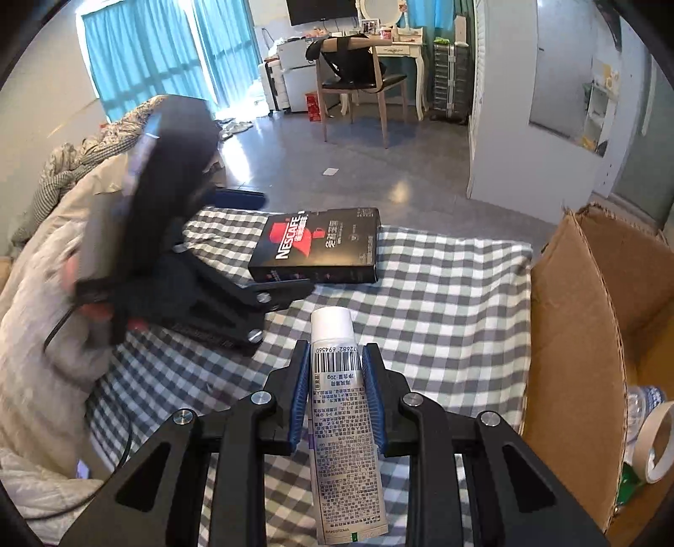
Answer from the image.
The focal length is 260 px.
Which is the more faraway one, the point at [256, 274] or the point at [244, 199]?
The point at [256, 274]

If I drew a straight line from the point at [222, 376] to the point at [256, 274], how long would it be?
10.3 cm

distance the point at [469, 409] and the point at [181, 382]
24.4 cm

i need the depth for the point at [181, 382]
19.9 cm

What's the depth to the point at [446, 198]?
112.3 cm

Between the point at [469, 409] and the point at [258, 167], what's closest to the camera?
The point at [469, 409]

